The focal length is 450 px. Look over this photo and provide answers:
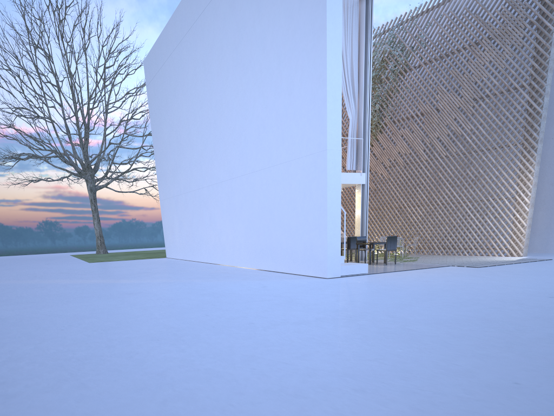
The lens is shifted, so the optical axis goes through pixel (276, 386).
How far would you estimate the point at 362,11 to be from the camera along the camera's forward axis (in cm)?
660

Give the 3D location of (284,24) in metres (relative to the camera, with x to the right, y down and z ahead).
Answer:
(0.09, -4.18, 5.14)

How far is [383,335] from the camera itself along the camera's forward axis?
2499 millimetres

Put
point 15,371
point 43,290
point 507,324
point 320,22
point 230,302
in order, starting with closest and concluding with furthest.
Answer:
point 15,371 → point 507,324 → point 230,302 → point 320,22 → point 43,290

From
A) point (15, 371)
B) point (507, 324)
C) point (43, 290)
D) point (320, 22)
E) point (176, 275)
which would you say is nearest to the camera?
point (15, 371)

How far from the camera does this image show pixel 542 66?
21.1 ft

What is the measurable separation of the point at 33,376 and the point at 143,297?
2.62 metres

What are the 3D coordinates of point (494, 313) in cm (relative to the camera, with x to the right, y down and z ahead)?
(144, -48, 295)

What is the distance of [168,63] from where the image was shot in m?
8.81

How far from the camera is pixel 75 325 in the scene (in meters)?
3.16

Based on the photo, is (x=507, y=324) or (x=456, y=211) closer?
(x=507, y=324)

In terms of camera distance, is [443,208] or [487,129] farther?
[443,208]

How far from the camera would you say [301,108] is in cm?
517

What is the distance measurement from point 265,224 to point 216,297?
8.99 feet

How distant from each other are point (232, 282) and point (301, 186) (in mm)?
1459

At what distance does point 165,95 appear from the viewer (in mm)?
9330

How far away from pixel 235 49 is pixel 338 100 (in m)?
2.58

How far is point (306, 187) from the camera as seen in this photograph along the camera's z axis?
212 inches

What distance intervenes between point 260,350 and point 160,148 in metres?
10.0

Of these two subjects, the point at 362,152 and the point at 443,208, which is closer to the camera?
the point at 362,152

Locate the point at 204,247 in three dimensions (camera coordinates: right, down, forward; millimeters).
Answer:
(-1456, -2817, 8972)

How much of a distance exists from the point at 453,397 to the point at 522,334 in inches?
44.0

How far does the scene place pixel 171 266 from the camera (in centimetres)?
864
